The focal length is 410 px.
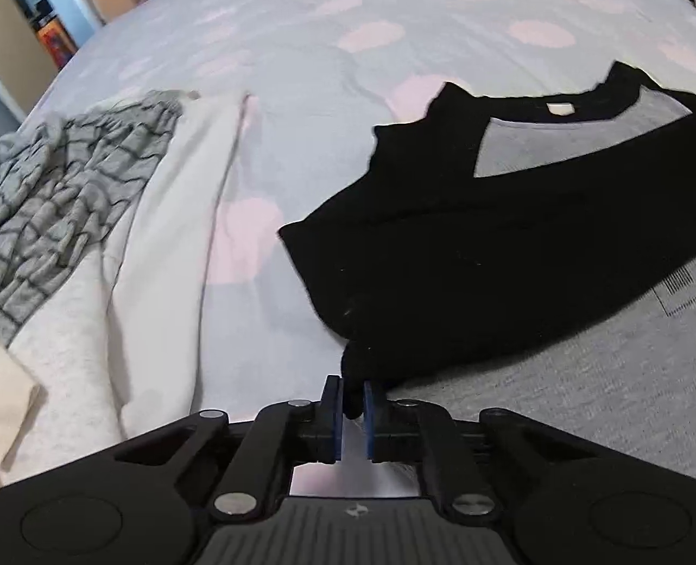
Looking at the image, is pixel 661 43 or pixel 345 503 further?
pixel 661 43

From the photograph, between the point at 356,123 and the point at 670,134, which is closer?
the point at 670,134

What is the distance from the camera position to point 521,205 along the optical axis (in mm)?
200

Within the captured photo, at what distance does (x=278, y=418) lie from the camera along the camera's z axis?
0.311 feet

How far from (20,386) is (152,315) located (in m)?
0.093

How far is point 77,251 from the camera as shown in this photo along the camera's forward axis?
21.8 cm

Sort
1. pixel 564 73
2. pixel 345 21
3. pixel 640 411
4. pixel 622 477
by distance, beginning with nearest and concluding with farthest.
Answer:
pixel 622 477
pixel 640 411
pixel 564 73
pixel 345 21

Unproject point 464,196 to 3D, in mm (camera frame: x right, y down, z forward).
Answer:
(63, -47, 213)

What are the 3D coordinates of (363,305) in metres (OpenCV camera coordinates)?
(0.007, 0.011, 0.189)

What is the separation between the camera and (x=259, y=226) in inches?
10.00

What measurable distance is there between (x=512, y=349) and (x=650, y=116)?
0.225 metres

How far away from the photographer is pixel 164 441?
0.081 m

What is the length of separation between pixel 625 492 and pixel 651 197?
0.201 meters

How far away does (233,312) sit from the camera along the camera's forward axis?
223 millimetres

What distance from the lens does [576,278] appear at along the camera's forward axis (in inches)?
6.87

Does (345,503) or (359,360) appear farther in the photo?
(359,360)

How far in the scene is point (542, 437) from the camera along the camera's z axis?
0.080 meters

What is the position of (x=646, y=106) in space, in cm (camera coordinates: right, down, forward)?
(23.0, -13.8, 22.9)

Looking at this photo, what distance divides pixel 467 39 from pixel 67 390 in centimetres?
42.9

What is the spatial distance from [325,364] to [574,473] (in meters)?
0.145

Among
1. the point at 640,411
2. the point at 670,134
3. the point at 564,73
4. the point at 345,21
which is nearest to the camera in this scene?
the point at 640,411

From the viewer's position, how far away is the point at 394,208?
8.63 inches

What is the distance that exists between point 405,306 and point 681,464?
0.499 feet
